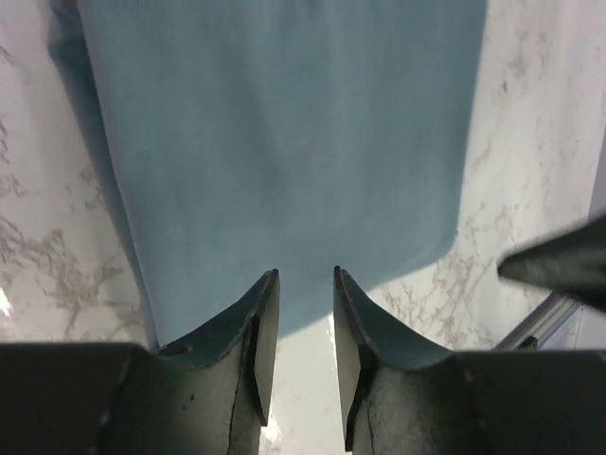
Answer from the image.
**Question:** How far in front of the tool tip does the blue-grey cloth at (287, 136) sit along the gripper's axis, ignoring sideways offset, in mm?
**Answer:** 89 mm

